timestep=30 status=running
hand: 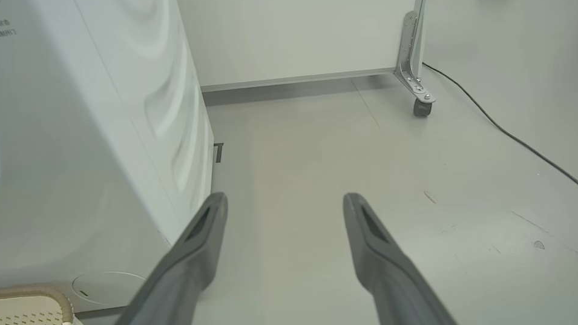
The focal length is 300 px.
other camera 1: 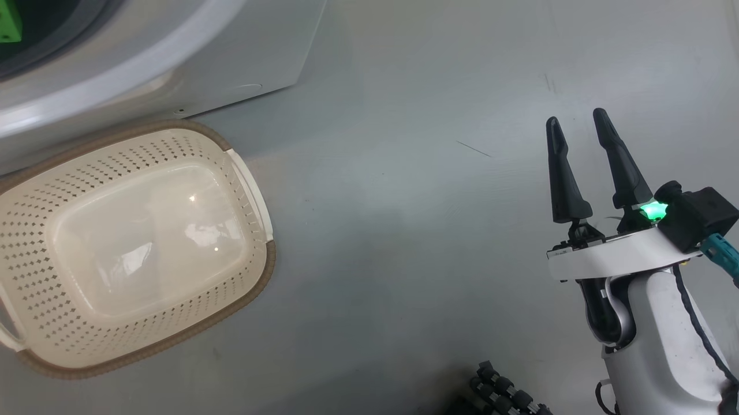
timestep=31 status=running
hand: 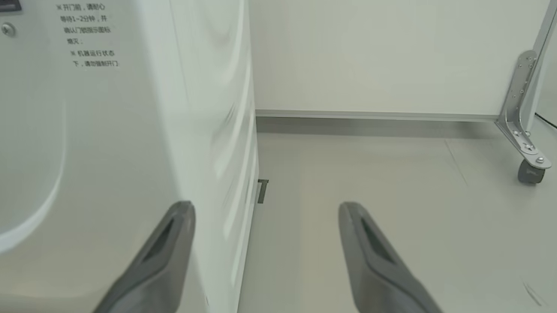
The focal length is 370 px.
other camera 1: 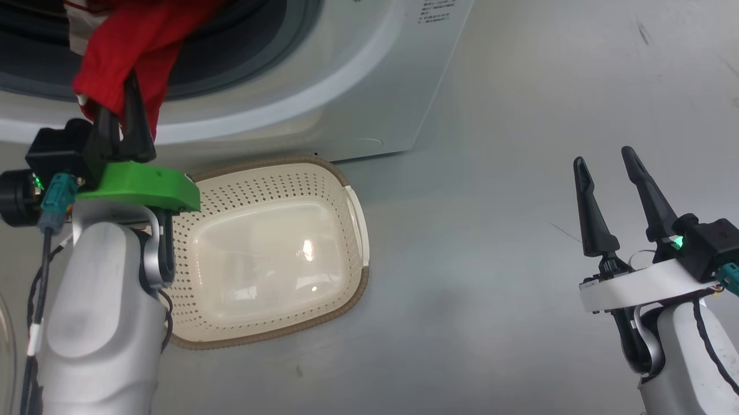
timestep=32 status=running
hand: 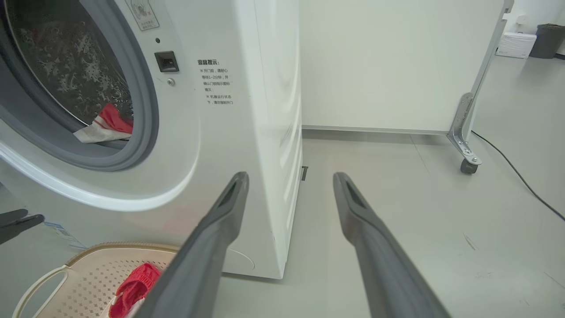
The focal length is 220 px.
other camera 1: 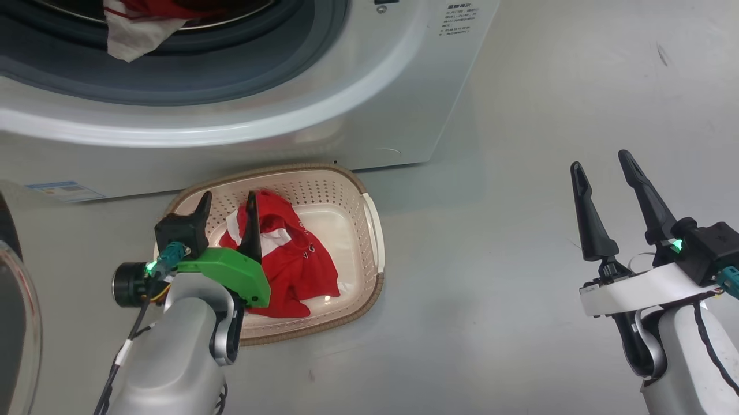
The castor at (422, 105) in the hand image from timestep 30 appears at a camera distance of 82.0 cm.
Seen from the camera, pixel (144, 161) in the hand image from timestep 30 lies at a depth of 31.6 cm.
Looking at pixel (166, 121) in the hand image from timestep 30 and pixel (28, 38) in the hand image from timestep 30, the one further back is pixel (166, 121) in the hand image from timestep 30.
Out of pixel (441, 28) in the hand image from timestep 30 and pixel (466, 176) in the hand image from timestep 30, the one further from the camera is pixel (441, 28) in the hand image from timestep 30.
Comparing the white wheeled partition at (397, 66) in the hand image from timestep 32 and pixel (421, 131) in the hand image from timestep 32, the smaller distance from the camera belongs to the white wheeled partition at (397, 66) in the hand image from timestep 32.
